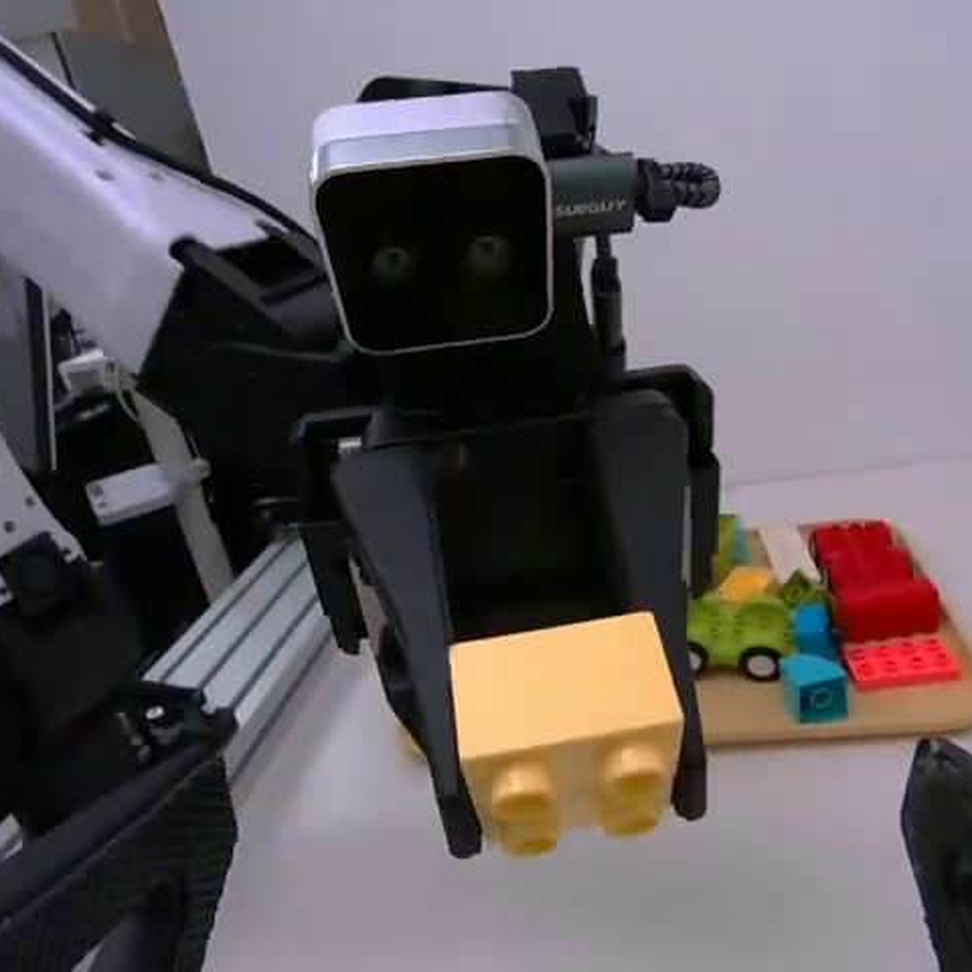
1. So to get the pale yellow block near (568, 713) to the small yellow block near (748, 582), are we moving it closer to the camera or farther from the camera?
Farther.
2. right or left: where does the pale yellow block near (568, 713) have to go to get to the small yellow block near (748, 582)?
Right.
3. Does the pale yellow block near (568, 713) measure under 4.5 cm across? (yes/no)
Yes.
